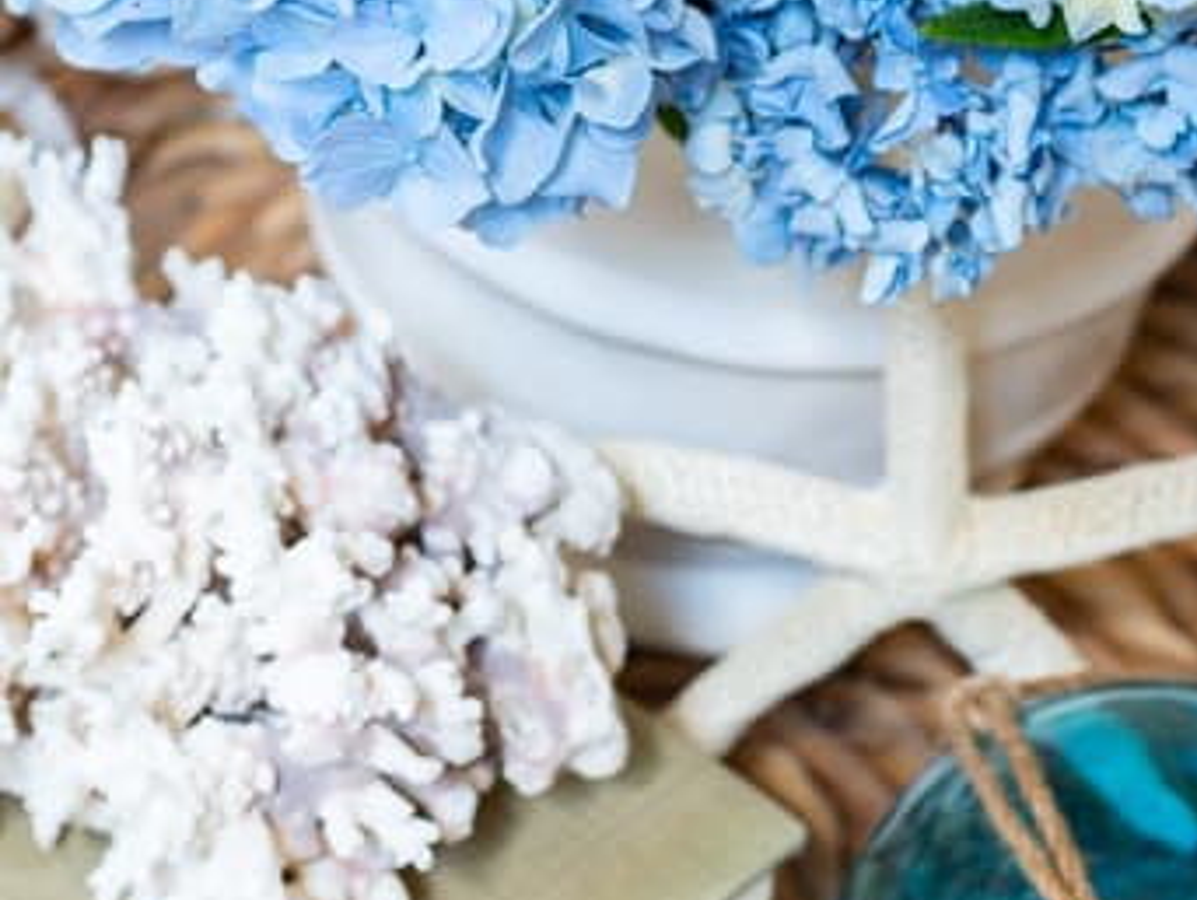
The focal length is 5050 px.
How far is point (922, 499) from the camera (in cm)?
86.0
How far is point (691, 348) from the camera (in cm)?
85.4
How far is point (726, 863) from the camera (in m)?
0.812
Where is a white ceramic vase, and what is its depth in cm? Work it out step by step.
Position in the image: (736, 351)
Edge pixels: (351, 302), (1114, 365)
Size in the image = sqrt((1114 - 351)^2 + (365 - 302)^2) = 766 px
Physical size ≈ 13.3 cm
Distance = focal length * physical size / size in the image = 5050 * 13.3 / 766 = 87.7 cm
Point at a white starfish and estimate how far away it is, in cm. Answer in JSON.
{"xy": [992, 537], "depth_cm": 87.2}
